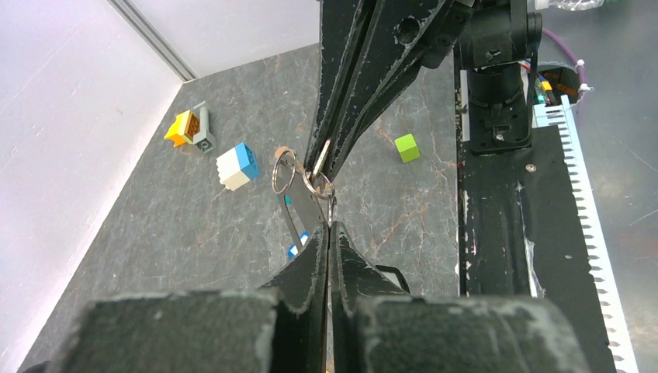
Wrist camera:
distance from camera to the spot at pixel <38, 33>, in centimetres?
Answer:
The spot at pixel <38, 33> sits about 64.3 cm away.
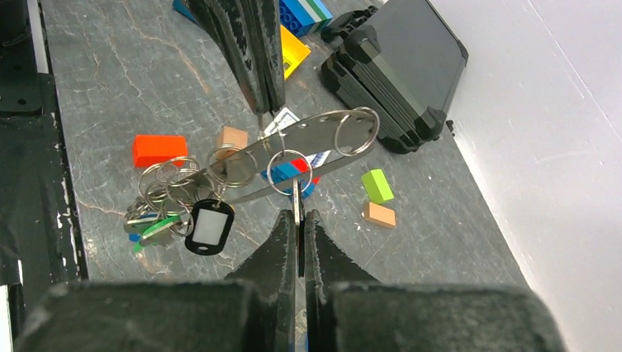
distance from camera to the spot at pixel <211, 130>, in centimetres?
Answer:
The spot at pixel <211, 130> sits about 44.1 cm away.
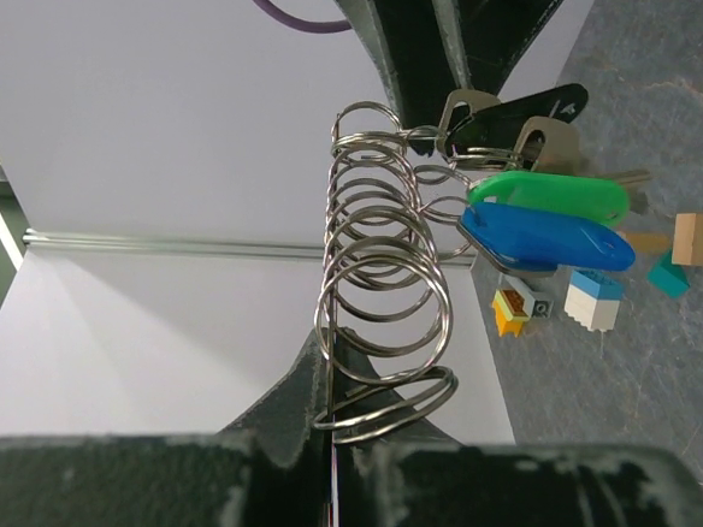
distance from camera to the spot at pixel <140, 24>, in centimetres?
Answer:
The spot at pixel <140, 24> sits about 74.7 cm away.
